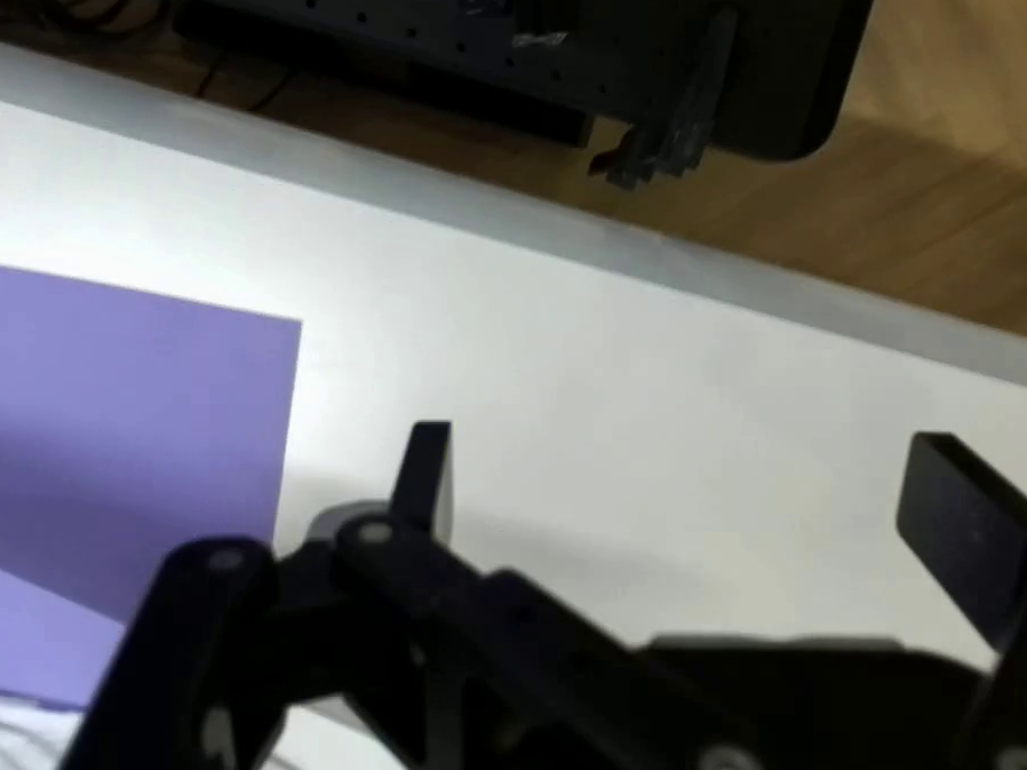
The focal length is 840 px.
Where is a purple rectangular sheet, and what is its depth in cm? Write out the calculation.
Pixel: (80, 445)
Edges: (67, 702), (92, 284)
Apparent span = sqrt((92 - 67)^2 + (702 - 284)^2) = 419 px
True span: about 29.8 cm
Depth = focal length * true span / apparent span = 840 * 29.8 / 419 = 59.7 cm
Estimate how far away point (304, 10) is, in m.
0.544
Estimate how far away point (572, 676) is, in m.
0.082
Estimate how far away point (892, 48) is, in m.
1.625
